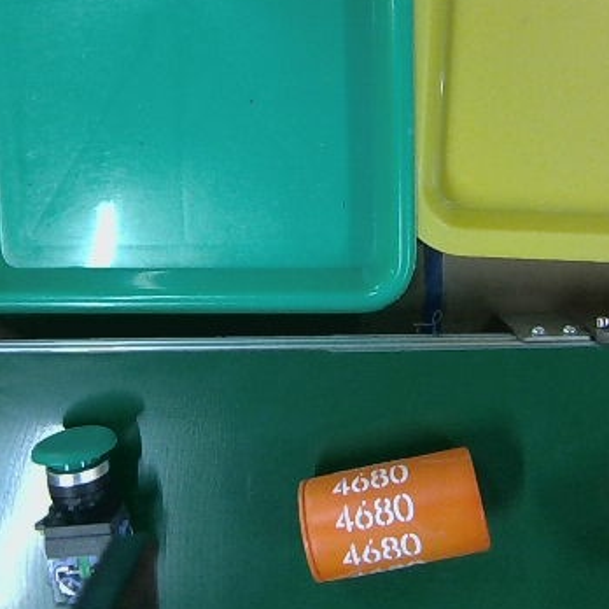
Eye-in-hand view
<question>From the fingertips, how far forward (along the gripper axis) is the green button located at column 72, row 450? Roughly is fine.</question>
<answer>about 0.21 m</answer>
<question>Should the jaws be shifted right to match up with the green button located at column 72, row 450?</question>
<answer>no</answer>
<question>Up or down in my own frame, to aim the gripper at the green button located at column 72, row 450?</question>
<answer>down</answer>
